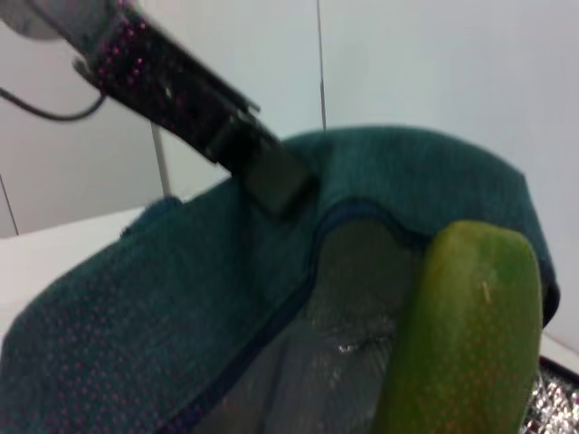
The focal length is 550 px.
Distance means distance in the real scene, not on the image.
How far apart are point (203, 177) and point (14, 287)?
53.0 centimetres

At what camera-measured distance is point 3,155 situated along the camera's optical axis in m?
1.239

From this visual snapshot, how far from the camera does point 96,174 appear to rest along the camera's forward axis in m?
1.332

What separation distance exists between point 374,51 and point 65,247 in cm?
40.0

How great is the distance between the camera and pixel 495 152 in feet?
1.346

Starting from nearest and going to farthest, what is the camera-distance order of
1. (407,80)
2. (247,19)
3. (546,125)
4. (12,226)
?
(546,125) < (407,80) < (247,19) < (12,226)

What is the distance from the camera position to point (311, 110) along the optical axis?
626 mm

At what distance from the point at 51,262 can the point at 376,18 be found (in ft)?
1.358

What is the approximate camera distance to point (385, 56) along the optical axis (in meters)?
0.487

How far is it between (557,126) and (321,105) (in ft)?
0.962

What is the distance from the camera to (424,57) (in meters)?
0.445

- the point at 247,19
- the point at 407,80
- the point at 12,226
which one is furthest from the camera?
the point at 12,226

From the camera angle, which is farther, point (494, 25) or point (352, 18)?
point (352, 18)

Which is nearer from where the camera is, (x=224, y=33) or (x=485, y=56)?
(x=485, y=56)

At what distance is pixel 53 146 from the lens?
1.277 meters

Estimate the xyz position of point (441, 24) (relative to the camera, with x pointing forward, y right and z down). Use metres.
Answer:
(0.419, 0.111, -0.148)

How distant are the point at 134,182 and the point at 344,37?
3.127ft

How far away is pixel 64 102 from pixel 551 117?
1.153 metres

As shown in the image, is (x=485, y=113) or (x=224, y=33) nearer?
(x=485, y=113)

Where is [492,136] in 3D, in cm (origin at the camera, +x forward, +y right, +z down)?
(40.7, 14.5, -6.1)

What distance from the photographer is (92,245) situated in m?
0.625

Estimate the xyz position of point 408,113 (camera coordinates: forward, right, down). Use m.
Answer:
(0.482, 0.099, -0.093)

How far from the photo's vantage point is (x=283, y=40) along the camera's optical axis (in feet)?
2.097
